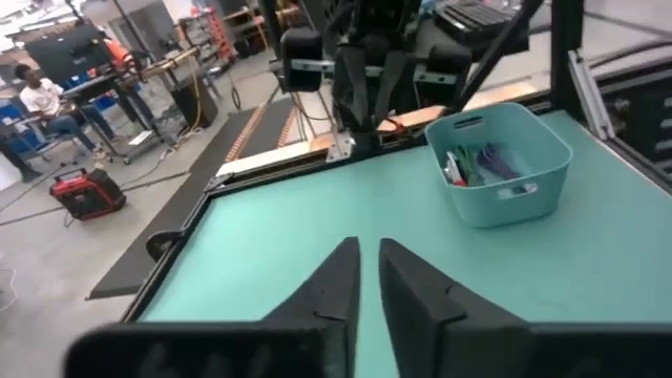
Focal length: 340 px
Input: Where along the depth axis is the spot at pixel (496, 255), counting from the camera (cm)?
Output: 43.2 cm.
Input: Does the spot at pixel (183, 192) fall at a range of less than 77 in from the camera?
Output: No.
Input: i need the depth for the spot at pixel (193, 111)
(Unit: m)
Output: 4.656 m.
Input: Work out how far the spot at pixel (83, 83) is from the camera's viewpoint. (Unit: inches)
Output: 161.2 in.
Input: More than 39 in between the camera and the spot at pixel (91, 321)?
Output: Yes.
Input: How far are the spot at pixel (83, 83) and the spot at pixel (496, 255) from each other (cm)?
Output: 514.1 cm.
